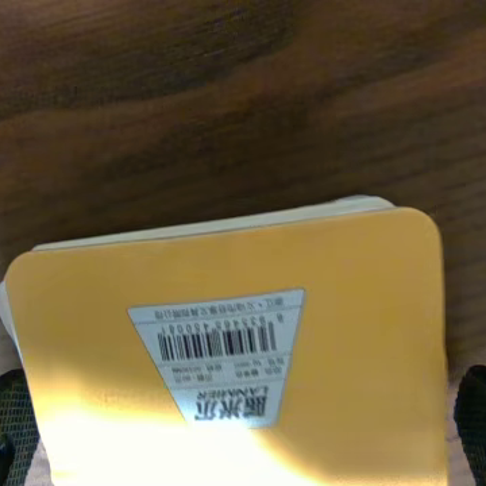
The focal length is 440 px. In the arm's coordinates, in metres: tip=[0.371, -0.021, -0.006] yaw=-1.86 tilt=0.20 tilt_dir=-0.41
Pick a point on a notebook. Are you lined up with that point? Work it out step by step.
Notebook: pixel (230, 339)
Where the gripper would land: (244, 401)
Offset right in the picture ~ -0.003 m
Offset up in the picture ~ 0.021 m
Picture right, in the arm's axes = (cos(yaw), sin(yaw)) = (cos(-1.86), sin(-1.86)) = (-0.285, -0.958)
Picture up, in the arm's axes = (-sin(yaw), cos(yaw)) = (0.958, -0.285)
Move = offset right * picture right + offset up * picture up = -0.003 * (-0.285, -0.958) + 0.021 * (0.958, -0.285) = (0.021, -0.003) m
Target = tip + move = (0.371, -0.021) + (0.021, -0.003) = (0.392, -0.024) m
Length of the move = sqrt(0.021**2 + (-0.003)**2) = 0.021 m
Lined up (within 0.02 m)? 0.021 >= 0.02, so no
